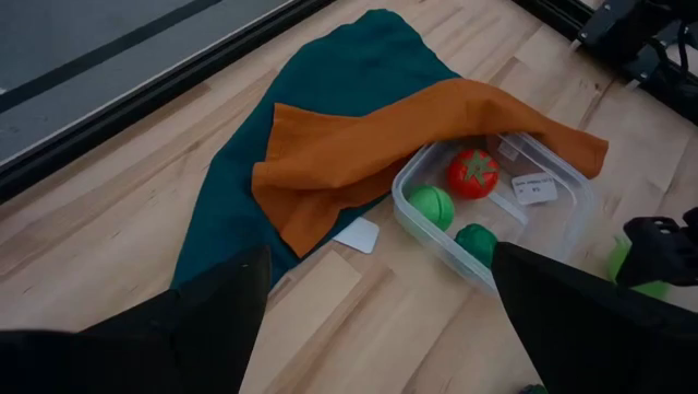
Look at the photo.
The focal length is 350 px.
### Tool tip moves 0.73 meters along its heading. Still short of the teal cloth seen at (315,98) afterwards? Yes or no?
No.

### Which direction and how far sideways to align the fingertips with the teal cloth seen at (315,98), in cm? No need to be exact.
Left 5 centimeters.

